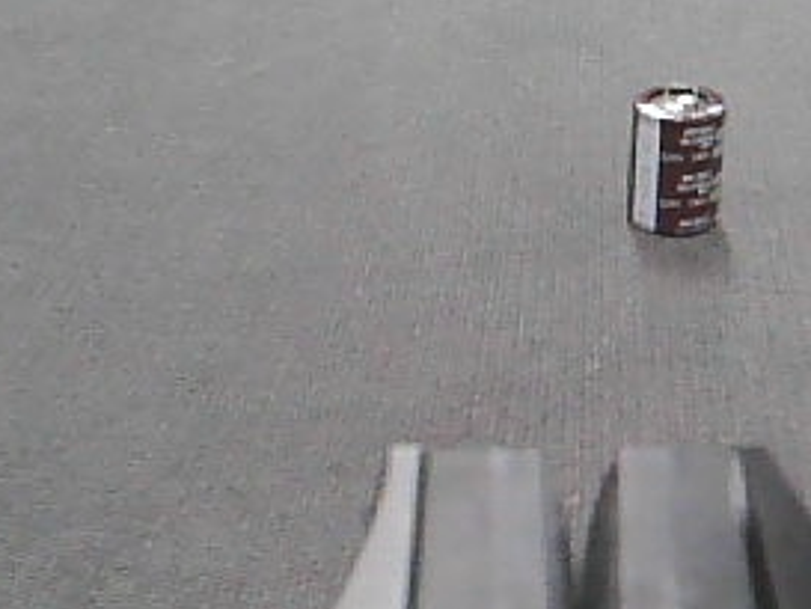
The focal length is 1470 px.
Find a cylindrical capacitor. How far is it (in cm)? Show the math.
Pixel: (675, 161)
Endpoints: (671, 237), (680, 88)
Apparent size = √((680 - 671)² + (237 - 88)²) = 149 px
Actual size ≈ 4.9 cm
Distance = focal length × actual size / apparent size = 1470 × 4.9 / 149 = 48.3 cm
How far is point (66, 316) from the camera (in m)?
0.419
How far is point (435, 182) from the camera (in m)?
0.512
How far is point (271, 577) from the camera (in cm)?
31.8
